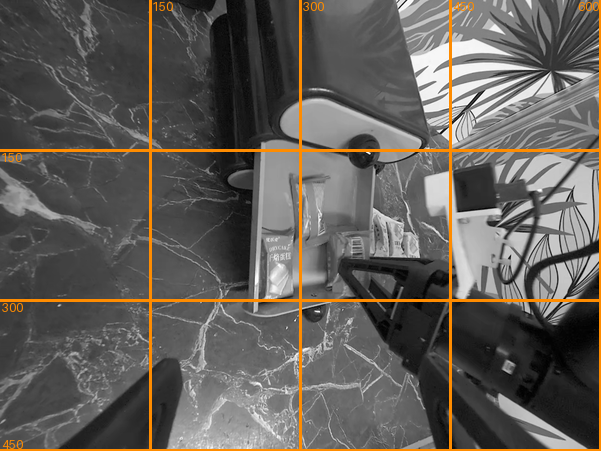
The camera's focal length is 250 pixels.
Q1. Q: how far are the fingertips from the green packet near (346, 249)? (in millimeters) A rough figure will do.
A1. 217

